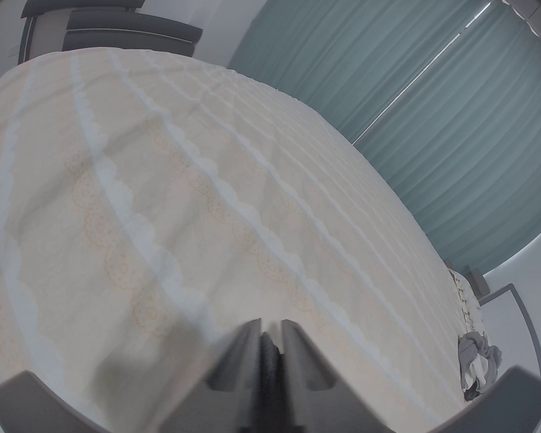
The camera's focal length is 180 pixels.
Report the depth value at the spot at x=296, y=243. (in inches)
Close to 6in.
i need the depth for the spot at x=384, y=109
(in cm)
Estimated at 111cm.
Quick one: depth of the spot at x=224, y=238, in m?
About 0.12m.
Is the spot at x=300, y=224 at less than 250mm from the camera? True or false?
True
